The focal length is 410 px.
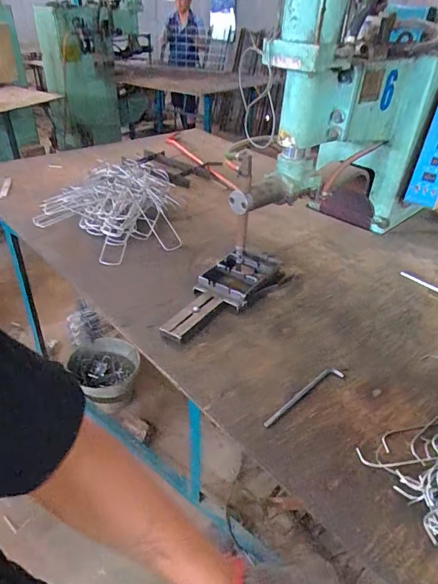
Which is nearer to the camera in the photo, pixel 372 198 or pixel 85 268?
pixel 85 268

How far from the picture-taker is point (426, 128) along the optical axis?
3.774 feet

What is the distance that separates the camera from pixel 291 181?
1.04 meters

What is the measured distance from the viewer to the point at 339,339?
920 mm

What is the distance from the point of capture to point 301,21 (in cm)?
83.8

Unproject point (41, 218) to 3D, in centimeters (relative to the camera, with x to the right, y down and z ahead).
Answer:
(-58.0, -24.0, 133.6)

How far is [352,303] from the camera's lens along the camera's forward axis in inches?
39.92

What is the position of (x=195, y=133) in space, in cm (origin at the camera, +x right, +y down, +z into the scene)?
(-11.5, -78.6, 202.3)

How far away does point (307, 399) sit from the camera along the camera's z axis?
77.2 centimetres

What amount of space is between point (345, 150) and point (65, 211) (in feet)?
3.00

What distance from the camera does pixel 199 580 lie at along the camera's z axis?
39.8 centimetres

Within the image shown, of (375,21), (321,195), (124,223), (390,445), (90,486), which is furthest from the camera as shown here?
(124,223)

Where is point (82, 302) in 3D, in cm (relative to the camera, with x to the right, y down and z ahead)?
(-70.6, 5.4, 211.4)

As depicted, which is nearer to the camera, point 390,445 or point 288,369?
point 390,445

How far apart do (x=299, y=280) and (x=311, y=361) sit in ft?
1.00

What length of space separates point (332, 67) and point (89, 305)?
158.8cm

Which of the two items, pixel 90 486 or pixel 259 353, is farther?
pixel 259 353

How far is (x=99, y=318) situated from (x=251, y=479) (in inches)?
59.19

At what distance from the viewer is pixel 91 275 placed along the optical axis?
117.4cm

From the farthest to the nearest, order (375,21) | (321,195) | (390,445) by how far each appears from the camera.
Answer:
(321,195)
(375,21)
(390,445)

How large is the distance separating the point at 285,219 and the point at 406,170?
395 mm

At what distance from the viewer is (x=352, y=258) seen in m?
1.19

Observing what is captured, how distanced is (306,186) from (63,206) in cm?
82.5
